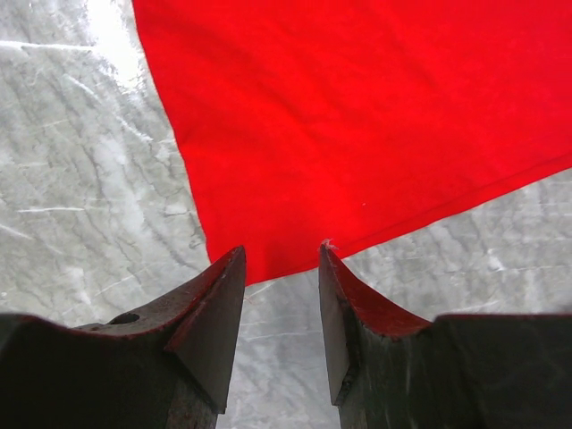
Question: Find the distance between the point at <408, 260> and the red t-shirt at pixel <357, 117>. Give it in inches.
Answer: Approximately 3.4 inches.

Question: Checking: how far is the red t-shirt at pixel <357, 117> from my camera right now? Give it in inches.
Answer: Approximately 7.0 inches.

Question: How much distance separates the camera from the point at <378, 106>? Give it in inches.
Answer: Approximately 6.9 inches.

